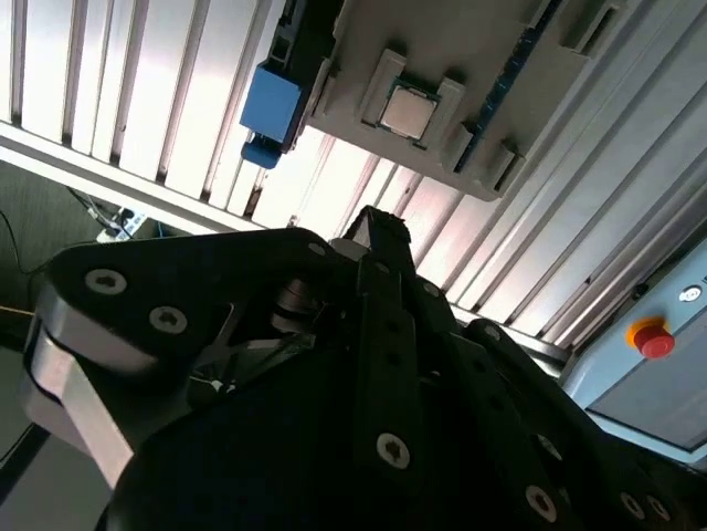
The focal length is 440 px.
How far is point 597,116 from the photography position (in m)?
0.338

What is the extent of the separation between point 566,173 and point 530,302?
13.5 centimetres

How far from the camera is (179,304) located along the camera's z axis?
77 mm

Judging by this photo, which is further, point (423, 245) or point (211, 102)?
point (423, 245)

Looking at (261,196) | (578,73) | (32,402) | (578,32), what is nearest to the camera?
(32,402)

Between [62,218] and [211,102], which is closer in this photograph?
[211,102]

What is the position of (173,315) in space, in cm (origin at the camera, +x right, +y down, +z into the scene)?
(-3.0, 0.9, 7.5)

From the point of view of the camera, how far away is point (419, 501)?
0.062m

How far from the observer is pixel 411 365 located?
85 mm

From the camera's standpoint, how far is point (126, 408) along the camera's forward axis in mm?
67

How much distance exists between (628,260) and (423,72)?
0.857 feet

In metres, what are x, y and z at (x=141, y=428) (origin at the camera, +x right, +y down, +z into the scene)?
(-0.031, 0.025, 0.065)

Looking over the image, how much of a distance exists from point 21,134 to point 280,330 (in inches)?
14.97

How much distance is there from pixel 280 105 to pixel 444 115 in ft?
0.575

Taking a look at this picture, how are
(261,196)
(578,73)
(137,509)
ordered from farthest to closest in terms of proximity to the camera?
(261,196), (578,73), (137,509)

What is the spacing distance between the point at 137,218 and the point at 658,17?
4.312ft

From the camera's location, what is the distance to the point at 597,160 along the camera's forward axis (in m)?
0.356

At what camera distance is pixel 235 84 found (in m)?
0.337

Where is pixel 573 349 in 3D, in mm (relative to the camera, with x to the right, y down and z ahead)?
(236, 91, 463)

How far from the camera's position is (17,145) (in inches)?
14.58

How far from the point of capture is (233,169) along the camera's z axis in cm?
37.3

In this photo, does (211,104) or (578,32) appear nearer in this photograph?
(578,32)

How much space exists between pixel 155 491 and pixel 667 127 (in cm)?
41.9
